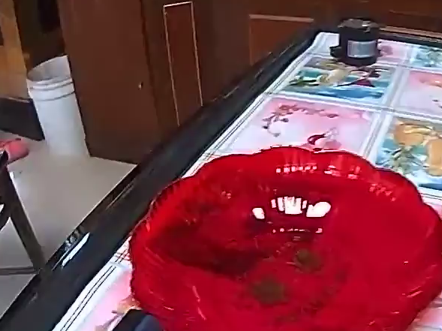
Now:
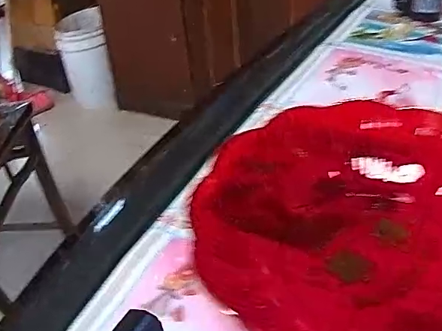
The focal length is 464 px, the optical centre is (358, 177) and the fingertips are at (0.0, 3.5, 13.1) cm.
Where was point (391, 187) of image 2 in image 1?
[309, 221]
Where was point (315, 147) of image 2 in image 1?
[242, 190]
